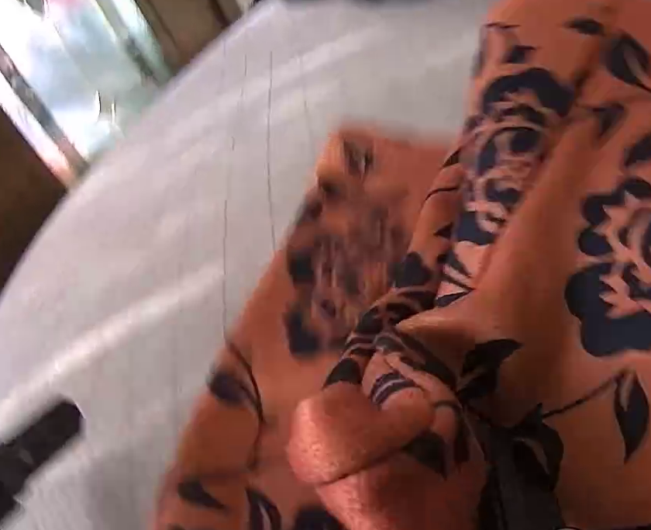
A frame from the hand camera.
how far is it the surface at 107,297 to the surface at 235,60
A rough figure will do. 14 in.
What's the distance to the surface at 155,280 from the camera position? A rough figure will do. 12 in.
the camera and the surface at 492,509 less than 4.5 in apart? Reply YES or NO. YES.
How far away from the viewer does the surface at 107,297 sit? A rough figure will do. 13 in.
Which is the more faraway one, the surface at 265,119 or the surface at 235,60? The surface at 235,60.
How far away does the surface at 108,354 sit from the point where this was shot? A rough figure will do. 11 in.
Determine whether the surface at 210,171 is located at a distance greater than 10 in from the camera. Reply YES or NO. YES.
